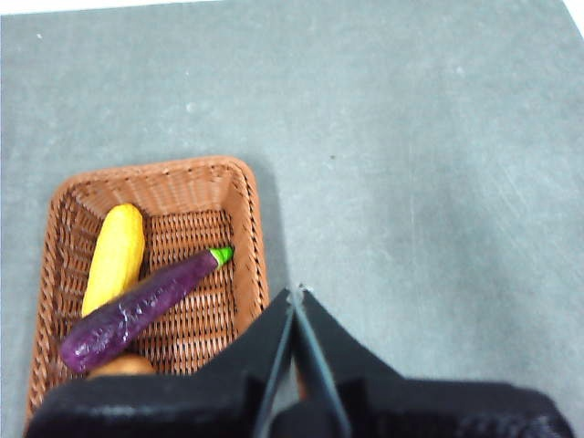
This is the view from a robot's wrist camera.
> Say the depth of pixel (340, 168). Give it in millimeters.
Approximately 481 millimetres
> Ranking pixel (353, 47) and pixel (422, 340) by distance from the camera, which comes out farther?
Pixel (353, 47)
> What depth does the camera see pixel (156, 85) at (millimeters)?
Approximately 527 millimetres
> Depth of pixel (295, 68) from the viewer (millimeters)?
Approximately 544 millimetres
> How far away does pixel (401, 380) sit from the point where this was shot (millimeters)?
Approximately 58 millimetres
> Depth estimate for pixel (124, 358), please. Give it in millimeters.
Approximately 332 millimetres
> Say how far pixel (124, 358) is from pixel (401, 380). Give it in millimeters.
Approximately 327 millimetres
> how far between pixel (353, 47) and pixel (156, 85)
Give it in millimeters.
Approximately 266 millimetres
